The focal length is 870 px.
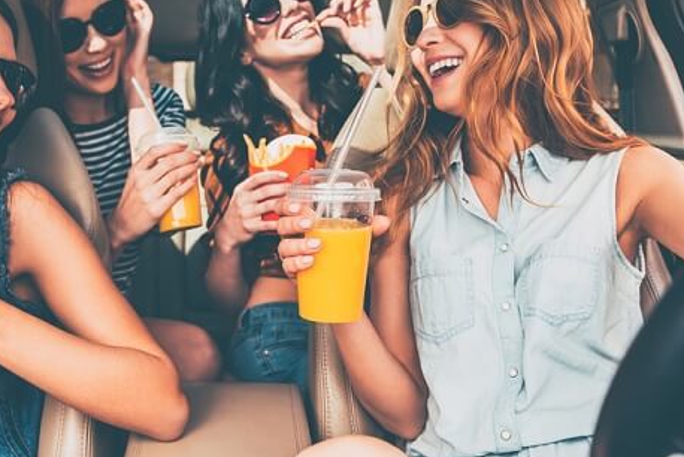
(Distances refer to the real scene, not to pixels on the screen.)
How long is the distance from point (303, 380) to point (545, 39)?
907 mm

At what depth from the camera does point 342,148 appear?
147 centimetres

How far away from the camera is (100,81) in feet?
7.08

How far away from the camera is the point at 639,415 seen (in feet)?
1.94

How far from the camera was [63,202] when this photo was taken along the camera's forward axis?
1.61m

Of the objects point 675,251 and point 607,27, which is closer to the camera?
point 675,251

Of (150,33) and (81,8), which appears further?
(150,33)

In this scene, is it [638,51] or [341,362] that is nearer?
[341,362]

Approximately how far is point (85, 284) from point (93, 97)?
98cm

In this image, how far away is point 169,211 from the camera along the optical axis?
6.34 ft

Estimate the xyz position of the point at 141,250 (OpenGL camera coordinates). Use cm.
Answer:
(-57, -6, -243)

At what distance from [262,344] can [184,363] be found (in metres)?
0.23

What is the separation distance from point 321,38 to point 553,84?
3.16 feet

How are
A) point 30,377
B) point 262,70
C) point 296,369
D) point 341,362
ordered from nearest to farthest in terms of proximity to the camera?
point 30,377 → point 341,362 → point 296,369 → point 262,70

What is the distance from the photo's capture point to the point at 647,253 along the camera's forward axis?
5.20 ft

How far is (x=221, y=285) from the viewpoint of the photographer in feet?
7.13

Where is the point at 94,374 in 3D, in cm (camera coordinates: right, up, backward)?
(-38, -23, -133)

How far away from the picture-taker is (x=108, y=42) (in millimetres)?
2130

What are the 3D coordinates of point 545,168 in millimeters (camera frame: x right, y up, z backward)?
(351, 105, -1542)

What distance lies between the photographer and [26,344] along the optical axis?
1.27 metres

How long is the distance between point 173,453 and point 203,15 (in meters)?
1.42

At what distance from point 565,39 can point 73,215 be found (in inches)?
37.8

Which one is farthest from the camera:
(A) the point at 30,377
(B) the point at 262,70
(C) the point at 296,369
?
(B) the point at 262,70
